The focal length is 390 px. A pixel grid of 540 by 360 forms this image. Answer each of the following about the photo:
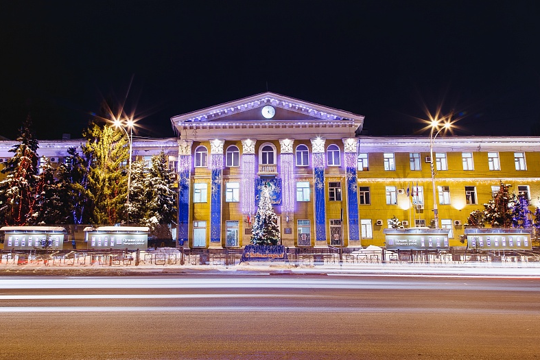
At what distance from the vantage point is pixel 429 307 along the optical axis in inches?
404

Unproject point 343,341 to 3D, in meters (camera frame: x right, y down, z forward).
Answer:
(1.34, 2.96, 7.14)

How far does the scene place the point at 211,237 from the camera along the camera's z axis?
129ft

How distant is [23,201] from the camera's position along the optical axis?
123 feet

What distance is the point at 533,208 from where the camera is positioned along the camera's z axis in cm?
4247

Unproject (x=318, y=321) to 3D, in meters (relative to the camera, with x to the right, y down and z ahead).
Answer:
(1.06, 3.14, 8.61)

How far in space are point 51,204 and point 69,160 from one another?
492 cm

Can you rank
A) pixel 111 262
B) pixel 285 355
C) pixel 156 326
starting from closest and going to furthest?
pixel 285 355, pixel 156 326, pixel 111 262

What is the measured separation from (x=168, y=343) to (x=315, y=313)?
3.80 m

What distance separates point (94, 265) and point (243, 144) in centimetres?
2063

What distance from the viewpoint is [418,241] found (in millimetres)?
30770

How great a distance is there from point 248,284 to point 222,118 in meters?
28.7

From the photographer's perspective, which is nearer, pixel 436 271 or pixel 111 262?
pixel 436 271

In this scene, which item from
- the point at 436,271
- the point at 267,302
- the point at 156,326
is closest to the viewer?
the point at 156,326

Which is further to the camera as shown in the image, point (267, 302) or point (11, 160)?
point (11, 160)

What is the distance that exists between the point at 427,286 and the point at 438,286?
2.01ft

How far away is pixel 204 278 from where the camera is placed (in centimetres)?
1623

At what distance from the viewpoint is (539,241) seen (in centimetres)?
3855

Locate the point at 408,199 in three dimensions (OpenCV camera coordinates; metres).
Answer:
(15.10, 2.09, 42.38)

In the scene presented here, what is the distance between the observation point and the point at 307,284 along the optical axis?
48.4ft

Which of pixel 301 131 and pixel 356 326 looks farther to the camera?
pixel 301 131

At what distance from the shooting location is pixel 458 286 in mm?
14456

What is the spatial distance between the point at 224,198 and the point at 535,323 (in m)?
33.2
